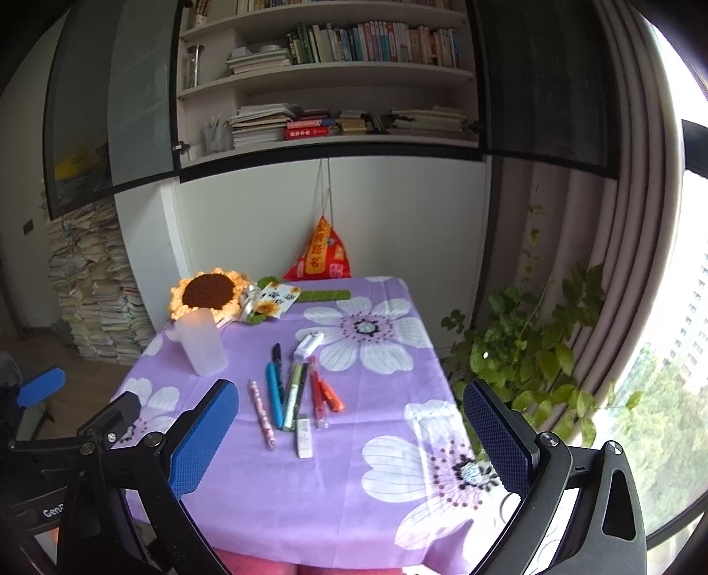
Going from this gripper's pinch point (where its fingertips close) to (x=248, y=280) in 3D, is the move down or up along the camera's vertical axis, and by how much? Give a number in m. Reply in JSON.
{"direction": "up", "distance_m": 0.086}

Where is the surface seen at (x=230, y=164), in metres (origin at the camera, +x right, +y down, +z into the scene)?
(-0.382, -0.434, 0.721)

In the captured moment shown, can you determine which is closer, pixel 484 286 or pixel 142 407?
pixel 142 407

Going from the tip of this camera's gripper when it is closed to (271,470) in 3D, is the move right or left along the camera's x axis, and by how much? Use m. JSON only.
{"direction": "left", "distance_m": 0.097}

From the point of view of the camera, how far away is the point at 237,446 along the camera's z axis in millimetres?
297

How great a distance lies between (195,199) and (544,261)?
1093mm

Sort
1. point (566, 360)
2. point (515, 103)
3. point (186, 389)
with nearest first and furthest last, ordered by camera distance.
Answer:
point (186, 389), point (566, 360), point (515, 103)

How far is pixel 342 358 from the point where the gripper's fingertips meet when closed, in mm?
325

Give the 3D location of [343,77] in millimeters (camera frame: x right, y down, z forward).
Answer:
(-28, -791, 720)

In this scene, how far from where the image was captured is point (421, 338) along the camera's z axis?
18.92 inches

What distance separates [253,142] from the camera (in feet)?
2.380

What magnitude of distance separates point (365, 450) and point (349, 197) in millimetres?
702

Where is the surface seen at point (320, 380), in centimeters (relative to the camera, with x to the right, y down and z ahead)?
(-4.6, 11.6, 39.4)

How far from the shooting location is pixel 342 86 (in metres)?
0.837

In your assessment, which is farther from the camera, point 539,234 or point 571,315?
point 539,234

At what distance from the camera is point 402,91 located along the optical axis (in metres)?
0.856

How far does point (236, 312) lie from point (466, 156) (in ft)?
2.709

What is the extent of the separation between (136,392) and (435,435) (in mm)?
492

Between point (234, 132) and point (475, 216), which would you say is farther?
point (475, 216)

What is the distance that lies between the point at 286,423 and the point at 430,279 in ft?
2.505

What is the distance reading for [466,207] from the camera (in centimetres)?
81.9

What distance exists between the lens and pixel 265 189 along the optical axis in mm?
756

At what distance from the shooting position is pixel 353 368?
0.427 meters

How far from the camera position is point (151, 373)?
0.400 meters

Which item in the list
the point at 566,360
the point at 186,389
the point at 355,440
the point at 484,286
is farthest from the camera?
the point at 484,286

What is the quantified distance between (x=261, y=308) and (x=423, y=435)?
0.394 meters

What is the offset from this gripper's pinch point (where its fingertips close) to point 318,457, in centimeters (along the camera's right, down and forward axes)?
(-4.1, 15.0, 16.0)
